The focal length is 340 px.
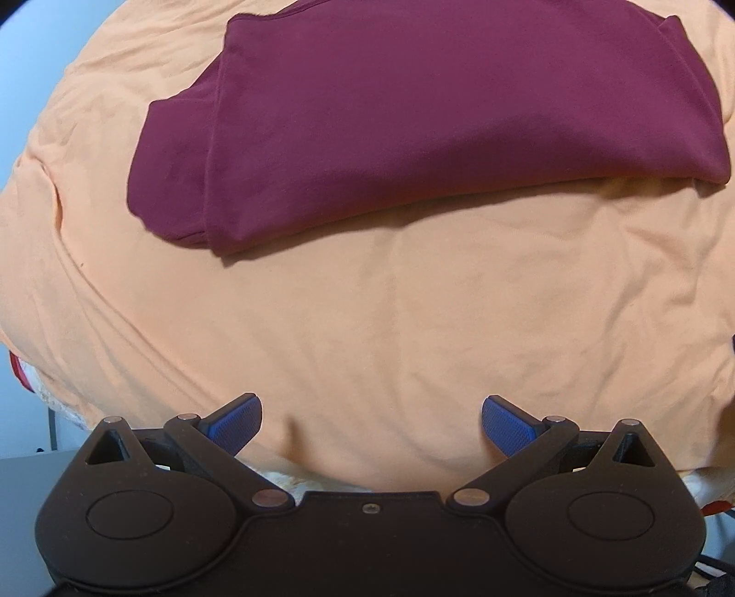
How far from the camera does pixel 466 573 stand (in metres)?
0.04

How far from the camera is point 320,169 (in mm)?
180

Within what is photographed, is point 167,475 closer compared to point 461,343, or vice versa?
point 167,475

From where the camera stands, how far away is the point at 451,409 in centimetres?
16.6

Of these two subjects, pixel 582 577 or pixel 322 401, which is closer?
pixel 582 577

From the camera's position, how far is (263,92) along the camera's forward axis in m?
0.20

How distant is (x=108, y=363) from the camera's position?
0.20m

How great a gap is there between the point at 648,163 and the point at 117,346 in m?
0.37

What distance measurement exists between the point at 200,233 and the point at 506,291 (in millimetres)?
193

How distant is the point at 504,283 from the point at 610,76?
0.18m

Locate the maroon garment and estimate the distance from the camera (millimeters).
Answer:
[414, 120], 170 millimeters

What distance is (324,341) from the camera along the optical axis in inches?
7.20

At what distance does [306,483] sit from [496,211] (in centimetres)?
19.0

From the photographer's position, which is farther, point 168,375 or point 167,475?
point 168,375

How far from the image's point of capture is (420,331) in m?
0.18

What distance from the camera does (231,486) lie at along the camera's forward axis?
6.4 cm

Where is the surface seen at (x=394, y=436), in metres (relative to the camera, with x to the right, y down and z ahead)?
(0.009, 0.059, 0.170)

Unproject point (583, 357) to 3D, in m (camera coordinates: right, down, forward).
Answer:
(0.105, 0.019, 0.154)
